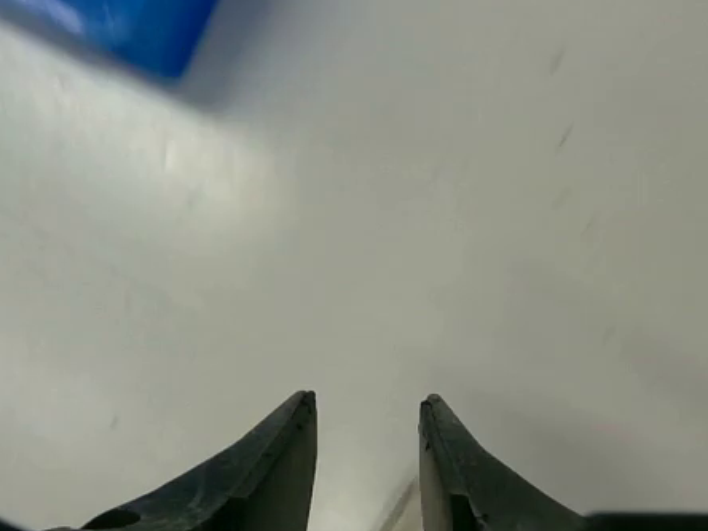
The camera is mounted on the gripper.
How far past the fingertips, in the pointing direction, is the blue tray at pixel [107, 3] (inches)? Reply in plain English. To be level with the blue tray at pixel [107, 3], the gripper must still advance 6.3 inches.
Estimate the left/right move needed to align the gripper with the blue tray at pixel [107, 3]. (Unit: inches) Reply in plain English. The off-center distance of the blue tray at pixel [107, 3] from the gripper centerline is 4.0 inches to the left.
